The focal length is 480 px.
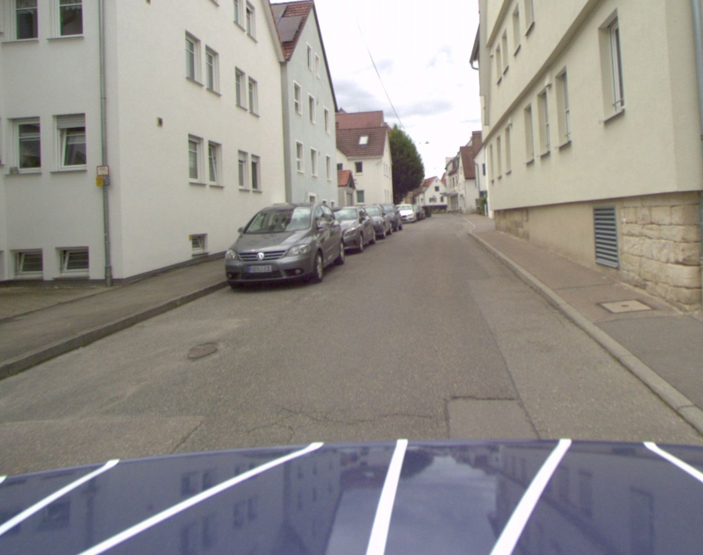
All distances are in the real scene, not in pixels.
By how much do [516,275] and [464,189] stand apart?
60.5m

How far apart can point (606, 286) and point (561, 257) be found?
2.58m

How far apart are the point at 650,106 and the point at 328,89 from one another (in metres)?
24.3

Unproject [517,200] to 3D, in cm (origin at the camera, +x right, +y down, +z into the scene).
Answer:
(495, -225, 1366)

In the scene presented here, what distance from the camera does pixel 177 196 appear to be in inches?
481

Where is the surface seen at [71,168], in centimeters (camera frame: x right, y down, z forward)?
(-680, -275, 1241)

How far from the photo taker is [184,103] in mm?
12339

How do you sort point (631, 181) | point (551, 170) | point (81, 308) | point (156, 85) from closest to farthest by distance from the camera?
point (631, 181)
point (81, 308)
point (551, 170)
point (156, 85)

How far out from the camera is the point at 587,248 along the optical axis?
8.14 metres

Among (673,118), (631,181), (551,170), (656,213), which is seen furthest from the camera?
(551,170)

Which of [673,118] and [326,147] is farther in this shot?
[326,147]

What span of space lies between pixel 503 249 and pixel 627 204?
25.3 ft

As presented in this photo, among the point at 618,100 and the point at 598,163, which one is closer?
the point at 618,100

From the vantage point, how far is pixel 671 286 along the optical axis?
17.3 feet

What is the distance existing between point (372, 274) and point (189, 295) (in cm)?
367

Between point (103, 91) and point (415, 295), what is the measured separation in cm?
751

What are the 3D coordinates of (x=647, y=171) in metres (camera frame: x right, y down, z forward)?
(3.58, -1.25, 5.33)

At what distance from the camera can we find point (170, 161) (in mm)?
11828

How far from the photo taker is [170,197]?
12000 mm

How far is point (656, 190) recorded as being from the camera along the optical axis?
516 cm

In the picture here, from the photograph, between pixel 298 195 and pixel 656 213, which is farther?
pixel 298 195

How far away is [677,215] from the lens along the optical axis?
4.91m

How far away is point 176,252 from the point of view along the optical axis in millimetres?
12218
